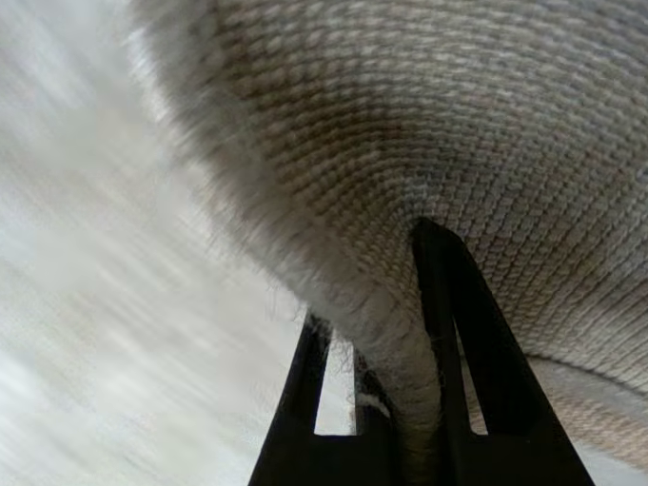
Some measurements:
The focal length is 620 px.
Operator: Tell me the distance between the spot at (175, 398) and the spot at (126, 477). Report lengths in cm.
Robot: Estimated: 13.5 cm.
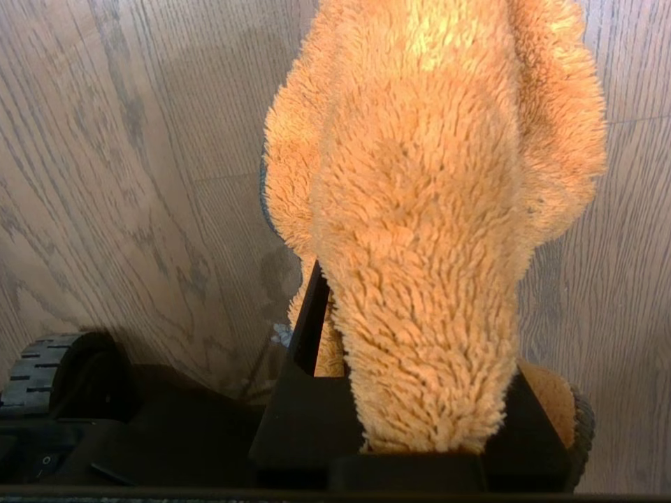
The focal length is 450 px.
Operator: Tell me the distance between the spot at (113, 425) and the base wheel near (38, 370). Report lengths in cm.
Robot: Estimated: 13.0 cm.
